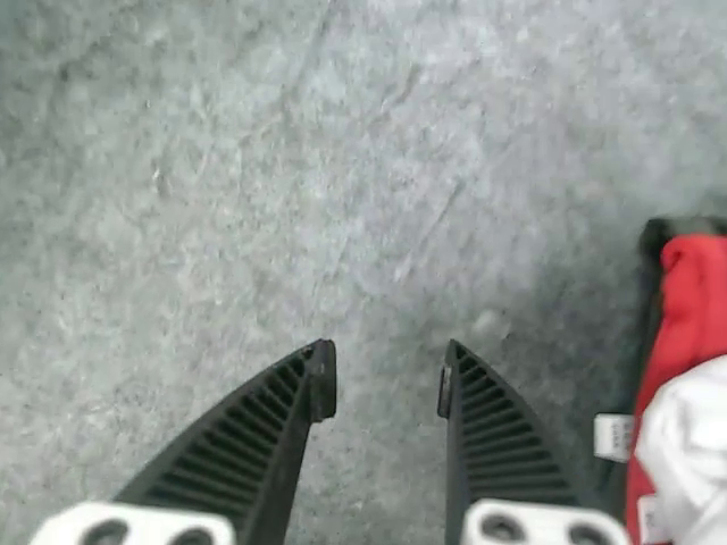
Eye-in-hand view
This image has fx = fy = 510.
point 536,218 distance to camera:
20 cm
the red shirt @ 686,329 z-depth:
15 cm
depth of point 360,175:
19 cm
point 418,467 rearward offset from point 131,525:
11 cm
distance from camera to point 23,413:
17 cm
